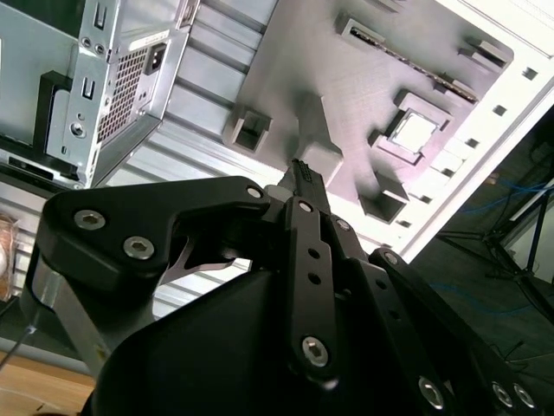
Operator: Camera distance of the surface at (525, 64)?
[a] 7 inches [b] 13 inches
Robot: b
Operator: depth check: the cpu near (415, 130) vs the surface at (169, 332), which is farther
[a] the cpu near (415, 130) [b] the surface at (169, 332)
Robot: a
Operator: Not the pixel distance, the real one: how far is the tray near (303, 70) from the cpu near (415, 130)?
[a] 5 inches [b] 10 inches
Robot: a
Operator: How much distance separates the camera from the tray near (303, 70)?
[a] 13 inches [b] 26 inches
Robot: a
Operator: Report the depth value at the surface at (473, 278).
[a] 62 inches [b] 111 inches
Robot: a
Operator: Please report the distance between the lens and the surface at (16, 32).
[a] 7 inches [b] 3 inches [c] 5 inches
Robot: a
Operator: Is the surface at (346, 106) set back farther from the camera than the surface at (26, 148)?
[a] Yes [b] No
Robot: a
